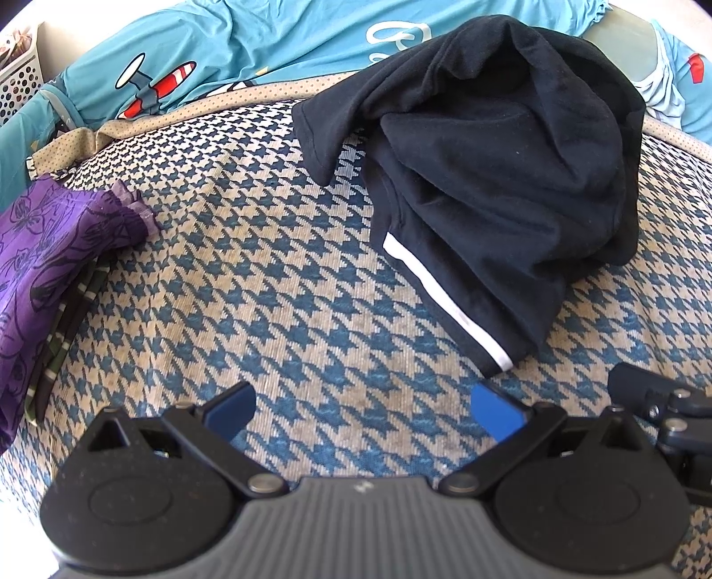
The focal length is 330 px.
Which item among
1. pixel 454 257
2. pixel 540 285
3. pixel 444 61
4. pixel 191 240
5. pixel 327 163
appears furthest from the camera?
pixel 191 240

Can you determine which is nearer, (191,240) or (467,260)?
(467,260)

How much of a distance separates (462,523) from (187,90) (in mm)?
514

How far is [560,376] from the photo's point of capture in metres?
0.168

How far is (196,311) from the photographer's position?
203 mm

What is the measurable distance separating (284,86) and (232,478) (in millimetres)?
409

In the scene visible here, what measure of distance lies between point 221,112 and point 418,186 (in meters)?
0.325

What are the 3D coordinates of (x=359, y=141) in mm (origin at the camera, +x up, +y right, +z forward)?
(149, -4, 274)

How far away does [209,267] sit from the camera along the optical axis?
0.731 ft

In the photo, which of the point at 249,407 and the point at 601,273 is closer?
the point at 249,407

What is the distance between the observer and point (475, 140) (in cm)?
13.9

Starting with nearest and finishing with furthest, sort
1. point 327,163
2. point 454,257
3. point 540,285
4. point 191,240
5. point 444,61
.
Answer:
point 444,61 → point 540,285 → point 454,257 → point 327,163 → point 191,240

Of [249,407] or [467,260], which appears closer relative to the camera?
[249,407]

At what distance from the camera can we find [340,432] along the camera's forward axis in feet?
0.533

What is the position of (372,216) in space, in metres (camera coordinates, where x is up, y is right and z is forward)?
(0.062, 0.006, 0.221)

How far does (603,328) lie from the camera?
6.99 inches

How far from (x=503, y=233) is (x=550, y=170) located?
0.039 m

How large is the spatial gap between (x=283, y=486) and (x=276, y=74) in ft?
1.415

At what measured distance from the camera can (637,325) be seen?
0.549 ft

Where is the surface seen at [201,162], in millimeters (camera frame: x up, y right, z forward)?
(146, -164, 283)

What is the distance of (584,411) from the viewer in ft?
0.503

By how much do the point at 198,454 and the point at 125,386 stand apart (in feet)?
0.535

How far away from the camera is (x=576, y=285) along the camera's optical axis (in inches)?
7.68
